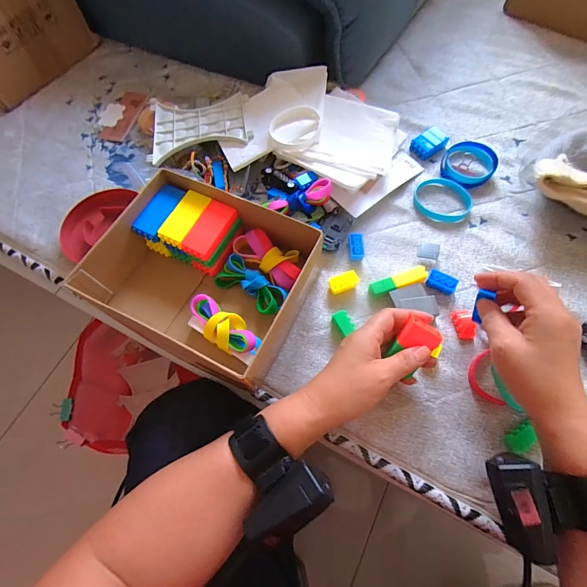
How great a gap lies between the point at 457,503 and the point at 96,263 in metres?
0.43

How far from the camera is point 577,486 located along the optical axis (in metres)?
0.25

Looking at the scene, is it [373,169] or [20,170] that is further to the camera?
[20,170]

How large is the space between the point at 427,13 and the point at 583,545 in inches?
31.89

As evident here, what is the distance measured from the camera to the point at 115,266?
0.40m

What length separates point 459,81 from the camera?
0.55m

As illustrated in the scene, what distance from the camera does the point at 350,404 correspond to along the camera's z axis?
294 mm

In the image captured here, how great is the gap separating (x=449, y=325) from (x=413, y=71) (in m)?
0.43

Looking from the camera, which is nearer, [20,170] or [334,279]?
[334,279]

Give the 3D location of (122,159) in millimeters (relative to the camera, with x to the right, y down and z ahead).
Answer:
(-259, -203, 524)

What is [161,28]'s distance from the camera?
1.917 ft

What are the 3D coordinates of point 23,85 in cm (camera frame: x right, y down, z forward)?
(-44.9, -34.6, 57.7)

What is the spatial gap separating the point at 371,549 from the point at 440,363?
0.52m

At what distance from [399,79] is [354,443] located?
0.55 m

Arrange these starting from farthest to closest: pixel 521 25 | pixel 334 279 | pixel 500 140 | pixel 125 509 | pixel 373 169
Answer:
pixel 521 25
pixel 500 140
pixel 373 169
pixel 334 279
pixel 125 509

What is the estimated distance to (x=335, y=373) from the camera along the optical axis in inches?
11.95

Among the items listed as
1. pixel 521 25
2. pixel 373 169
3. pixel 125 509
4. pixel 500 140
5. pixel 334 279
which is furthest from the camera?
pixel 521 25

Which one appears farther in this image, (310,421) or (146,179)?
(146,179)

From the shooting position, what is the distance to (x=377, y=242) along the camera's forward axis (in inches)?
17.17

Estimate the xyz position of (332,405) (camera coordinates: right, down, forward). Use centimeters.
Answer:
(3.3, 9.5, 29.4)

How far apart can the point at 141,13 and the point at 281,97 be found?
1.052ft

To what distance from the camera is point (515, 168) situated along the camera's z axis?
0.48 m

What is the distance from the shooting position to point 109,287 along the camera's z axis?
398 millimetres
